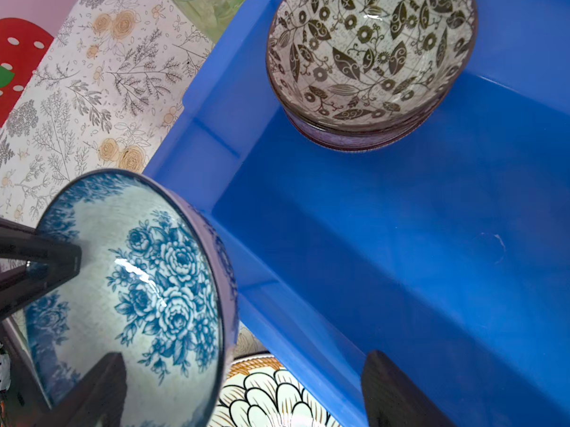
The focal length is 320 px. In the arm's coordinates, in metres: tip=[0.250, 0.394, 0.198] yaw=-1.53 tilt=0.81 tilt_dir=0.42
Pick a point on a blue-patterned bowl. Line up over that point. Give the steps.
Blue-patterned bowl: pixel (147, 303)
Going straight down, the gripper lands at: (315, 322)
Error right in the image ~ -0.081 m
Error up in the image ~ 0.014 m
Image right, in the arm's axes = (cos(yaw), sin(yaw)) = (cos(-1.53), sin(-1.53)) = (0.041, -0.999)
Image up, in the arm's axes = (-sin(yaw), cos(yaw)) = (0.999, 0.041)
Move = error right * image right + error up * image up = -0.081 * (0.041, -0.999) + 0.014 * (0.999, 0.041) = (0.011, 0.081) m
Goal = tip + move = (0.250, 0.394) + (0.011, 0.081) = (0.261, 0.475) m
Length of the move = sqrt(0.011**2 + 0.081**2) = 0.082 m
Lined up before moving (within 0.02 m)? 0.082 >= 0.02, so no
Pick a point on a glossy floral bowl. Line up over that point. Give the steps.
Glossy floral bowl: pixel (373, 24)
Going straight down, the gripper lands at: (315, 322)
Error right in the image ~ 0.060 m
Error up in the image ~ 0.196 m
Image right, in the arm's axes = (cos(yaw), sin(yaw)) = (cos(-1.53), sin(-1.53)) = (0.041, -0.999)
Image up, in the arm's axes = (-sin(yaw), cos(yaw)) = (0.999, 0.041)
Move = error right * image right + error up * image up = 0.060 * (0.041, -0.999) + 0.196 * (0.999, 0.041) = (0.198, -0.052) m
Goal = tip + move = (0.250, 0.394) + (0.198, -0.052) = (0.448, 0.342) m
Length of the move = sqrt(0.198**2 + (-0.052)**2) = 0.205 m
Lined up before moving (within 0.02 m)? 0.205 >= 0.02, so no
